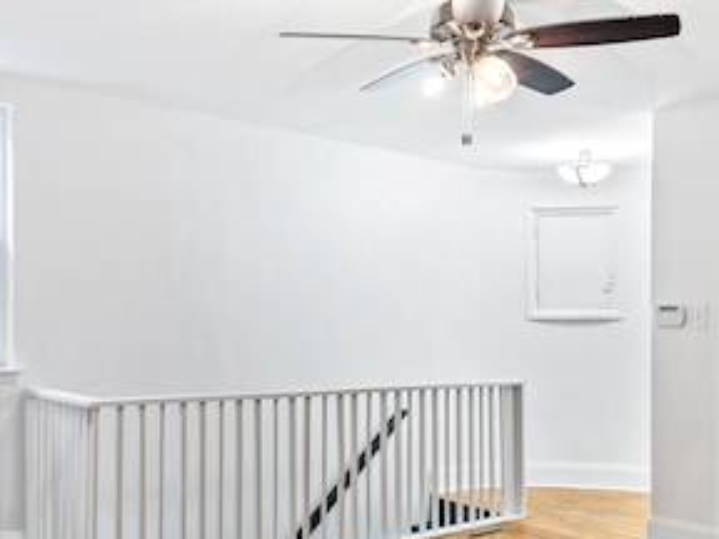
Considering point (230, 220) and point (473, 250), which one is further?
point (473, 250)

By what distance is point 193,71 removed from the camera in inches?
156

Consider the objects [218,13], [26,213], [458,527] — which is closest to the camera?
[218,13]

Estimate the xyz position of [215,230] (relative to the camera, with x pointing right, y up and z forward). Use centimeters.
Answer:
(-86, 22, 480)

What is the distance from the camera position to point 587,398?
20.7 ft

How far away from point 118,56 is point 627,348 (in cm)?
439

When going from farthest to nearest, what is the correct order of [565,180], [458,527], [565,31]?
[565,180] > [458,527] > [565,31]

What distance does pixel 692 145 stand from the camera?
445cm

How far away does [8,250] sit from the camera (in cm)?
397

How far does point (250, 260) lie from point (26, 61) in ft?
5.68

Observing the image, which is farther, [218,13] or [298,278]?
[298,278]

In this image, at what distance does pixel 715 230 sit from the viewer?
4319 mm

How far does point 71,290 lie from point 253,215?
1.27 meters

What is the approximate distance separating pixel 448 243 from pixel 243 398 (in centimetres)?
276

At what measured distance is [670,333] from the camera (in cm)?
445

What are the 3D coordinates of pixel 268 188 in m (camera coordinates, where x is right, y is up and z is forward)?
(-0.58, 0.50, 5.08)

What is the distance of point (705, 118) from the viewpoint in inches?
173

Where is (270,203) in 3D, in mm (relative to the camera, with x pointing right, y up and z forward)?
(-564, 405, 5089)

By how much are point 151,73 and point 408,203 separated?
2.43 m

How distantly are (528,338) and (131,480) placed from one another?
344 cm

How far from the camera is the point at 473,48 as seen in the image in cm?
281

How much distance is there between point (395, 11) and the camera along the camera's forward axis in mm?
3179
